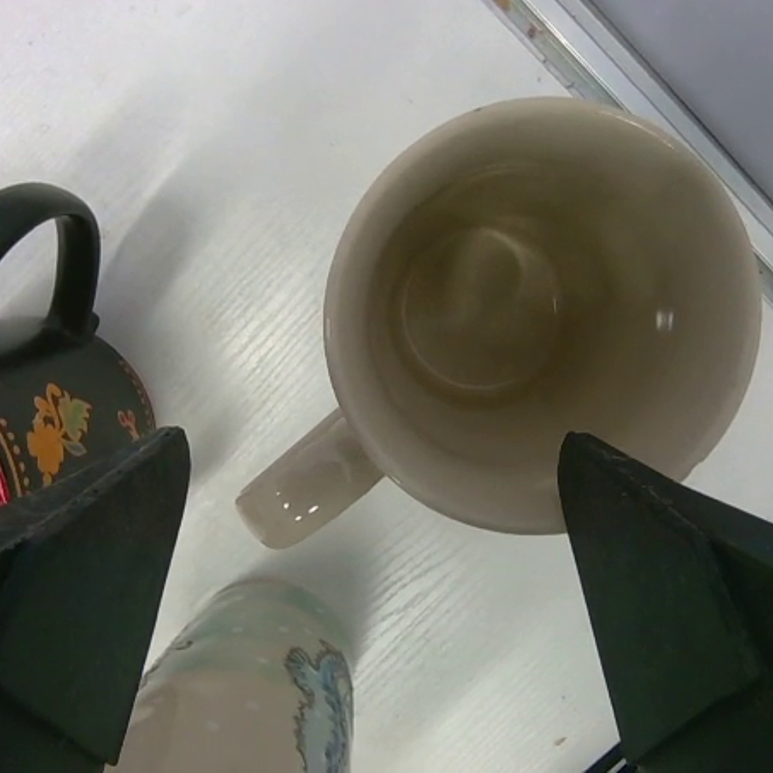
State whether the cream mug seen at column 536, row 303 appears to the right or left of the fingertips in the image.
right
Does the distance from the fingertips to the pale floral mug seen at column 253, row 686, in a straight line, come to more than 7 centimetres? (yes/no)
yes
Would the fingertips go beyond being level with the cream mug seen at column 536, row 303 if the gripper moved 5 centimetres the way it points? (yes/no)
no
Determine whether the cream mug seen at column 536, row 303 is down or up from the pale floral mug seen at column 253, row 686 in the image.
up
